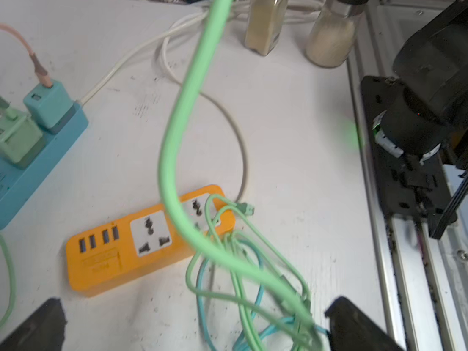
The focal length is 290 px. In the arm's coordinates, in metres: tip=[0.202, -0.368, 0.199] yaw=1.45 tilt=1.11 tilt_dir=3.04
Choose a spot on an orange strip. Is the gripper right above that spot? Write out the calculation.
Orange strip: at (141, 237)
Going straight down, the gripper lands at: (200, 349)
Gap right in the image ≈ -0.054 m
Gap up in the image ≈ 0.080 m
Image right, in the arm's axes = (cos(yaw), sin(yaw)) = (cos(1.45), sin(1.45)) = (0.121, 0.993)
Image up, in the arm's axes = (-sin(yaw), cos(yaw)) = (-0.993, 0.121)
Move = gap right · image right + gap up · image up = -0.054 · (0.121, 0.993) + 0.080 · (-0.993, 0.121) = (-0.086, -0.044) m
Target = tip + move = (0.202, -0.368) + (-0.086, -0.044) = (0.116, -0.412) m
Distance to move = √((-0.086)² + (-0.044)²) = 0.097 m
Lined up (within 0.02 m)? 0.097 ≥ 0.02, so no
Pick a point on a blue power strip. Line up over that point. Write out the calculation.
Blue power strip: at (22, 181)
Going straight down, the gripper lands at: (200, 349)
Gap right in the image ≈ -0.189 m
Gap up in the image ≈ 0.140 m
Image right, in the arm's axes = (cos(yaw), sin(yaw)) = (cos(1.45), sin(1.45)) = (0.121, 0.993)
Image up, in the arm's axes = (-sin(yaw), cos(yaw)) = (-0.993, 0.121)
Move = gap right · image right + gap up · image up = -0.189 · (0.121, 0.993) + 0.140 · (-0.993, 0.121) = (-0.162, -0.171) m
Target = tip + move = (0.202, -0.368) + (-0.162, -0.171) = (0.040, -0.539) m
Distance to move = √((-0.162)² + (-0.171)²) = 0.236 m
Already lined up (within 0.02 m)? 0.236 ≥ 0.02, so no
